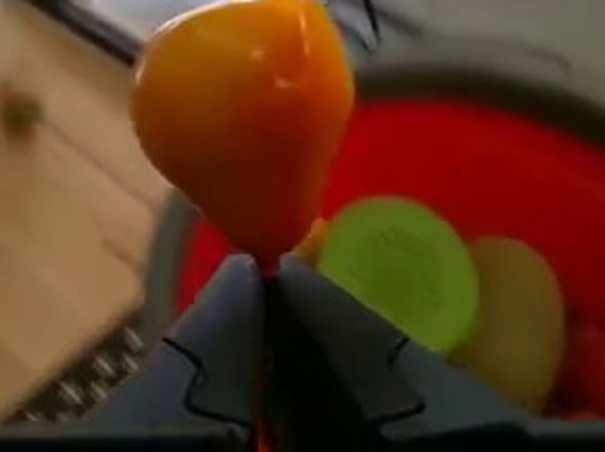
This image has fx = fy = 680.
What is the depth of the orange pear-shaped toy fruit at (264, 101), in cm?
8.4
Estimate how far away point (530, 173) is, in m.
0.256
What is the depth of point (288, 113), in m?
0.077
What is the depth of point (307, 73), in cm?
7.7
